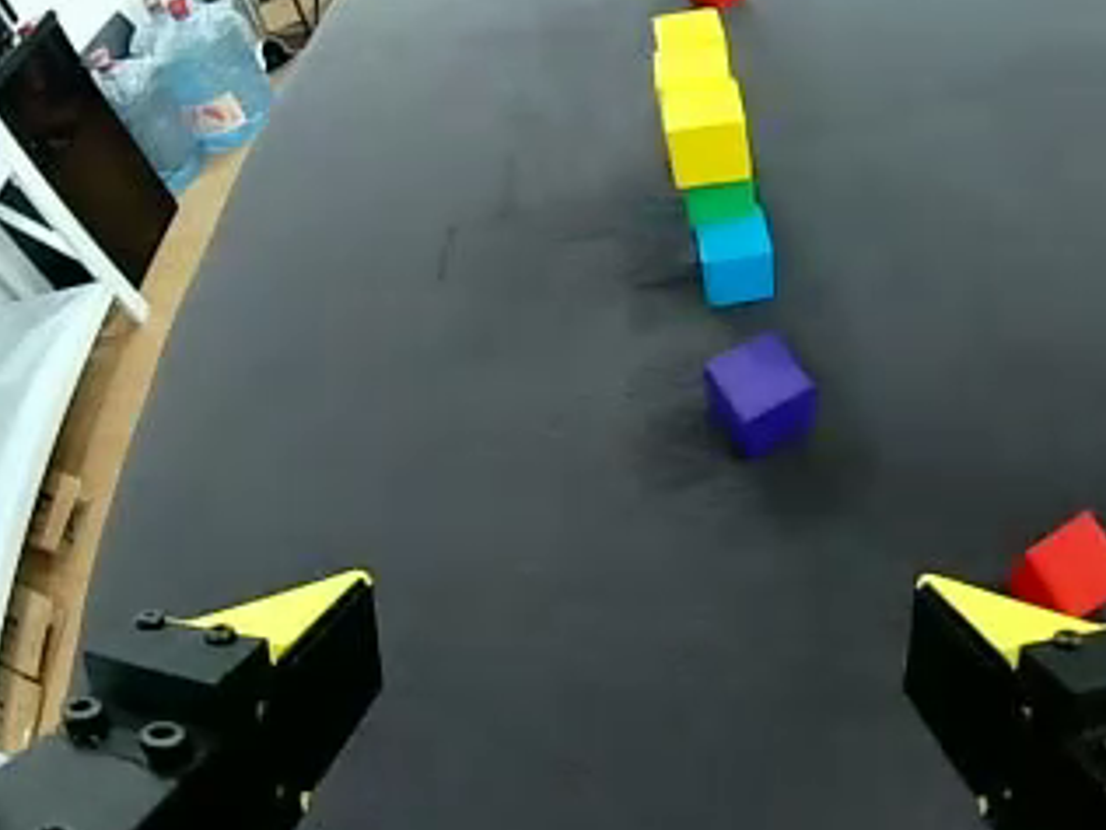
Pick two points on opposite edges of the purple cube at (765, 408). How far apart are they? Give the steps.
True size ≈ 4.0 cm
Edges: (736, 349), (783, 443)
Apparent size = √((783 − 736)² + (443 − 349)²) = 105 px
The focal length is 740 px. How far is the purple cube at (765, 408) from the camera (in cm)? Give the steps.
Depth = focal length × true size / apparent size = 740 × 4.0 / 105 = 28.2 cm
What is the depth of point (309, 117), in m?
0.499
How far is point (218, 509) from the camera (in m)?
0.301
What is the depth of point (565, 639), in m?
0.248
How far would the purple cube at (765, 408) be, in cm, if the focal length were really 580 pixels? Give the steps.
Depth = focal length × true size / apparent size = 580 × 4.0 / 105 = 22.1 cm
